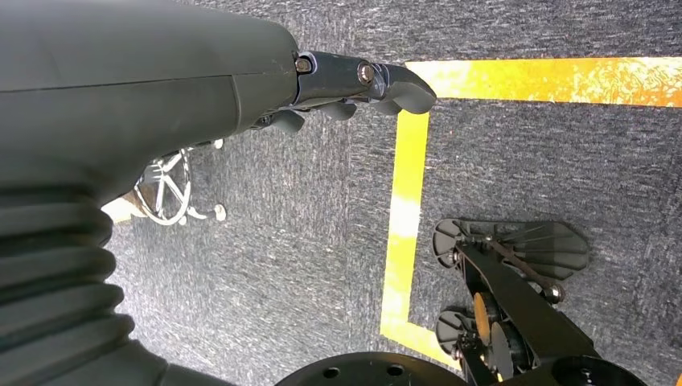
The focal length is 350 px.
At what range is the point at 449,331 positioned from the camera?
58.6cm

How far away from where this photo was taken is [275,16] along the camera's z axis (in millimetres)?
655
